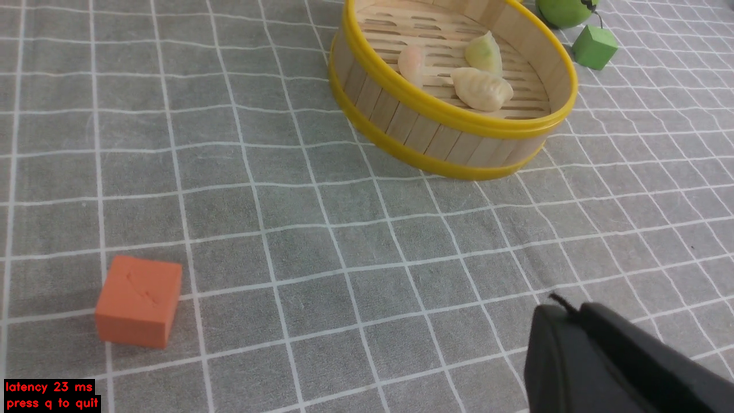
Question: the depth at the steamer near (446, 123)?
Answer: 40.5 cm.

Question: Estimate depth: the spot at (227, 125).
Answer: 41.0 cm.

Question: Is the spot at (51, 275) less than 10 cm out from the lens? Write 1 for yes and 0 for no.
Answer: 0

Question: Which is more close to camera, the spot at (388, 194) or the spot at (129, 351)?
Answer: The spot at (129, 351).

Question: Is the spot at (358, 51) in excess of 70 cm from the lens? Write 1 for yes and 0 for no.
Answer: 0

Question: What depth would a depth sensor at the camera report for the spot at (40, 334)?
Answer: 28.1 cm.

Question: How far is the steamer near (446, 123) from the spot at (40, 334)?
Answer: 30.1 cm.

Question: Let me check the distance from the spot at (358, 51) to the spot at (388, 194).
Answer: 12.0 cm.

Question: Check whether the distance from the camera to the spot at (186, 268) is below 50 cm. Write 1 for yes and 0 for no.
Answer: 1

